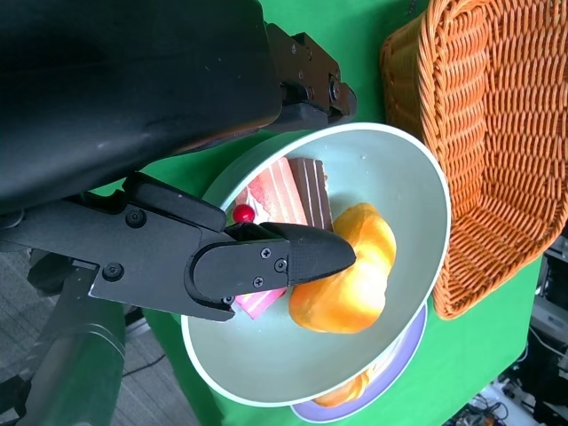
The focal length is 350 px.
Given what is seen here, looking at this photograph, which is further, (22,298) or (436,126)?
(22,298)

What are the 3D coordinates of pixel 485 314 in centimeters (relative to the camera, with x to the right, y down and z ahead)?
(31.8, 16.4, 56.3)

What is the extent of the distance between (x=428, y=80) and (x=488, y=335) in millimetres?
554

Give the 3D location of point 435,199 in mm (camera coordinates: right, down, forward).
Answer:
(105, -11, 251)

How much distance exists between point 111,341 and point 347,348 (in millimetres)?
327

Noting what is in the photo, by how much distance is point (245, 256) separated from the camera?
4.86 inches

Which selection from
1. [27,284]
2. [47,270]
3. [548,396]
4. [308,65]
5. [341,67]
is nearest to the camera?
[308,65]

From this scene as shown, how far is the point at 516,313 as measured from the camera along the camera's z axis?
0.625 m

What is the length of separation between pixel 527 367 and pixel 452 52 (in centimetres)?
331.4

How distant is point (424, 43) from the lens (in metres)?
0.201

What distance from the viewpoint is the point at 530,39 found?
30.6 centimetres

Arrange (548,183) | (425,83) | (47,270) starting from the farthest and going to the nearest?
(47,270) > (548,183) > (425,83)

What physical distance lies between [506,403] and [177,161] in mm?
2852

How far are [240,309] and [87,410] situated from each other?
0.793ft

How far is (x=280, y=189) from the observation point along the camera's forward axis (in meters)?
0.236

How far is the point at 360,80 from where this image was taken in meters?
0.288

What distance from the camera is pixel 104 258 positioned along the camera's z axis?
0.097 m

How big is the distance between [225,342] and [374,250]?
124mm

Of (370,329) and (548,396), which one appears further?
(548,396)

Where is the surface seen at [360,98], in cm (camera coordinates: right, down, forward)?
(6.0, -9.8, 29.5)

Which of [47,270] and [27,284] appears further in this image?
[27,284]

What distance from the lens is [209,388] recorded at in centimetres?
33.7

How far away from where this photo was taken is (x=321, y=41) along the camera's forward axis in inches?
10.19
